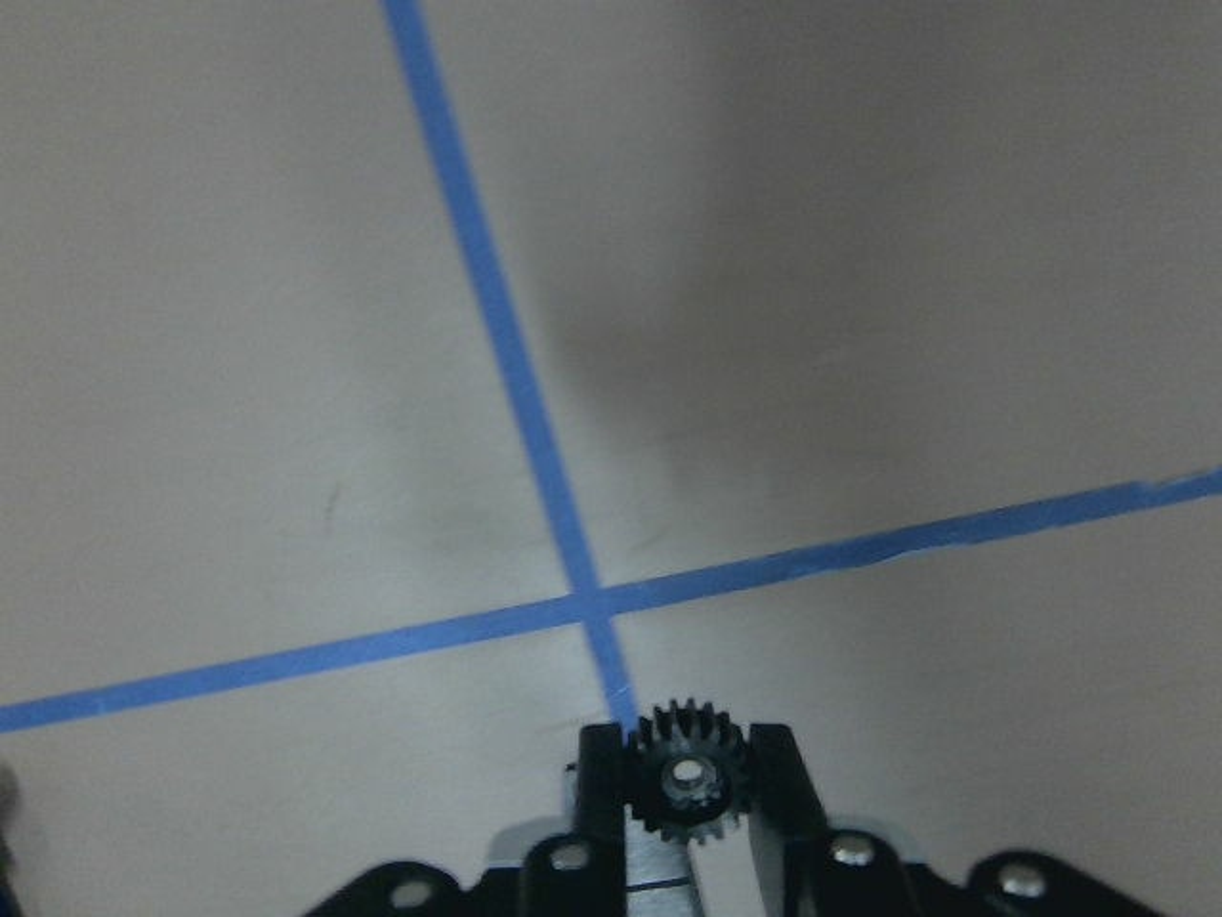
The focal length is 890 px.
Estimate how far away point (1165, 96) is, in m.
0.245
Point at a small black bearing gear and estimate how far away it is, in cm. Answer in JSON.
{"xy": [690, 774], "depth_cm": 14.9}
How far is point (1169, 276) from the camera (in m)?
0.259
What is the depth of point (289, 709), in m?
0.308
